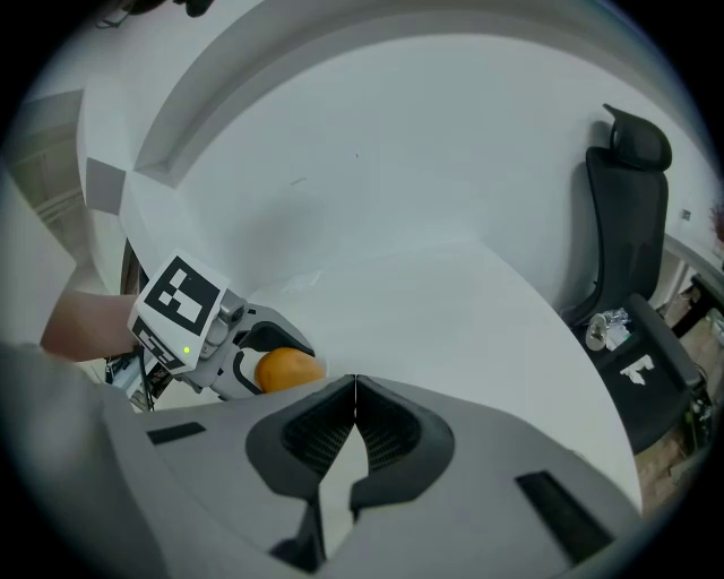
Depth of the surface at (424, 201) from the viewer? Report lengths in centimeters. 38.9
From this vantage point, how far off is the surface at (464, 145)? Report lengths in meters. 0.292
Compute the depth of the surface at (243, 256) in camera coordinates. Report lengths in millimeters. 570
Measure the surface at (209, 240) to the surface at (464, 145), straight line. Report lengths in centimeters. 91.1
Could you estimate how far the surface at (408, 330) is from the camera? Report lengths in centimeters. 26.2
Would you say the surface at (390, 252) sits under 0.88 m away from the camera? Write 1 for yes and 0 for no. 1
